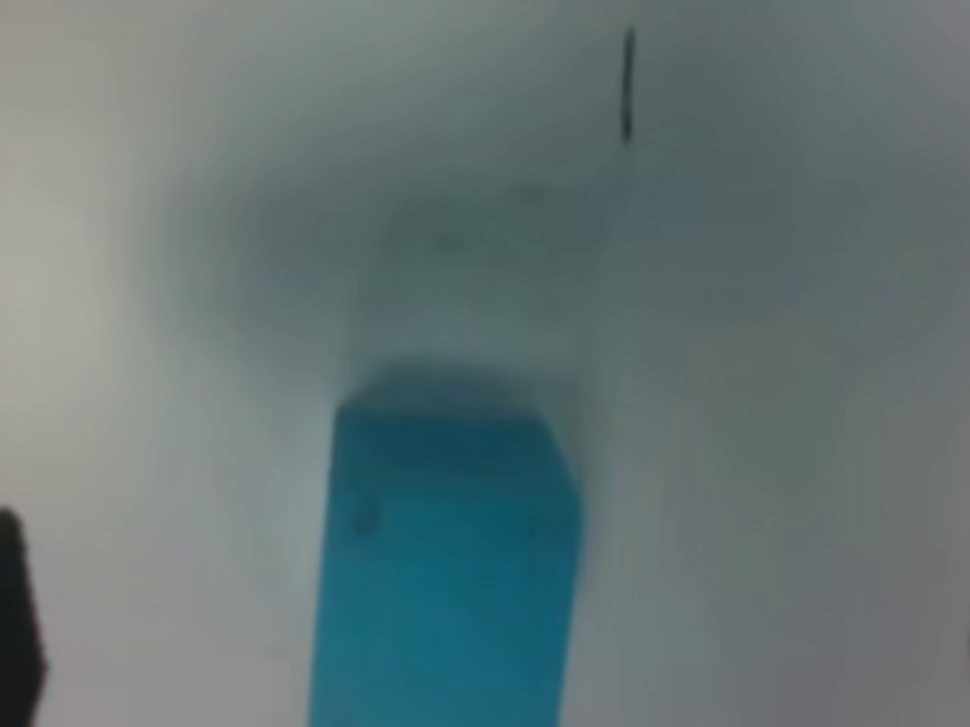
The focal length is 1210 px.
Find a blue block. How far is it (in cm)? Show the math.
Pixel: (450, 559)
Edge pixels: (325, 564), (575, 582)
Span in the image = sqrt((575 - 325)**2 + (582 - 564)**2) = 251 px
Physical span ~ 3.8 cm
Distance from the camera = focal length * physical span / span in the image = 1210 * 3.8 / 251 = 18.3 cm
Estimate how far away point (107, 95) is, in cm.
20.6
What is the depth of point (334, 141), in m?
0.210
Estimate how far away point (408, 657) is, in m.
0.186
